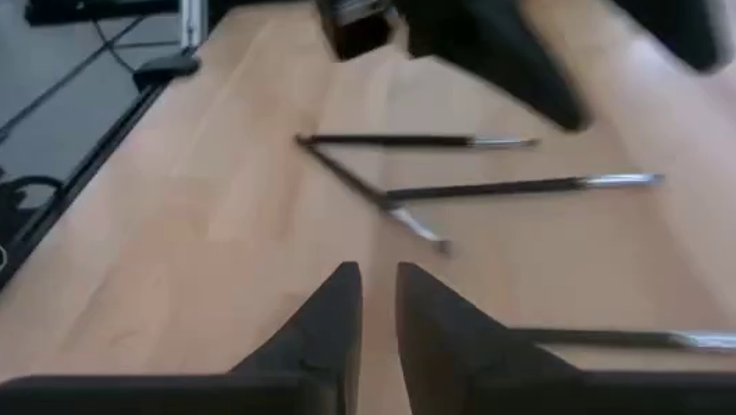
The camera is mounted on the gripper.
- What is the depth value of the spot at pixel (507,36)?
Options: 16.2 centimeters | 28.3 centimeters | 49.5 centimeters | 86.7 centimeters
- 16.2 centimeters
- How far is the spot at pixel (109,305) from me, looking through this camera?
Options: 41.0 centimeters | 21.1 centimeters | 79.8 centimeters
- 21.1 centimeters
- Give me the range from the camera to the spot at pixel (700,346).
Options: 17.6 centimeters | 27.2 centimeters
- 17.6 centimeters
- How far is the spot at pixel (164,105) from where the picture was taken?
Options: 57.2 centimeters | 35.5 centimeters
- 35.5 centimeters
